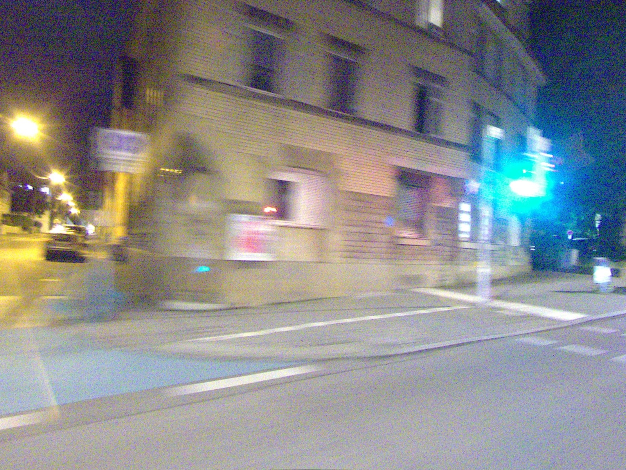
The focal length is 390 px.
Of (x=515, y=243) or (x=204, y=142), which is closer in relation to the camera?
(x=204, y=142)

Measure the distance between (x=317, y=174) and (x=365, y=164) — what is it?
1512mm

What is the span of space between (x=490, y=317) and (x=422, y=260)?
4.91 m

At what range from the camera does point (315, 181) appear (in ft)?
34.0

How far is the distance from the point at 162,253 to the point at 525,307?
8.86 meters

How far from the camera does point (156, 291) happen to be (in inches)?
389

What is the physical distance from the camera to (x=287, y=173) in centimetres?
992

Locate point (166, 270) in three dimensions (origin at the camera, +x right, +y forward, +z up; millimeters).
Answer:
(-3534, 9274, -817)

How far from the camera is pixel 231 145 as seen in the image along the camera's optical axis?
9.00 m

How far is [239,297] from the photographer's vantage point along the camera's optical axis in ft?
29.5

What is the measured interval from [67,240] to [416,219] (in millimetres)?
18203

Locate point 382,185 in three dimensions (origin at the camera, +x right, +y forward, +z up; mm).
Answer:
(2040, 11296, 1390)

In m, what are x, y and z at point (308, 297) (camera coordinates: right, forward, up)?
(-0.11, 9.91, -1.54)

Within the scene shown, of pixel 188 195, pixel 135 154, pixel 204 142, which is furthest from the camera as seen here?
pixel 188 195

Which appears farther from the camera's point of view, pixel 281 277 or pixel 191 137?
pixel 281 277

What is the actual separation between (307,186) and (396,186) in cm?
335

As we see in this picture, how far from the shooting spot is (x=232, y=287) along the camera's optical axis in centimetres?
895

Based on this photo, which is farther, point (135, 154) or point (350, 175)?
point (350, 175)

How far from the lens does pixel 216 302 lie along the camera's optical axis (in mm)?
8818

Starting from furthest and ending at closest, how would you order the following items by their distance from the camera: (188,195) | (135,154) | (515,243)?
(515,243), (188,195), (135,154)

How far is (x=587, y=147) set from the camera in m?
20.4

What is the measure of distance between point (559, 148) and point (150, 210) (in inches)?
842

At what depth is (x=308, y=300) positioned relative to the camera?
31.4 ft
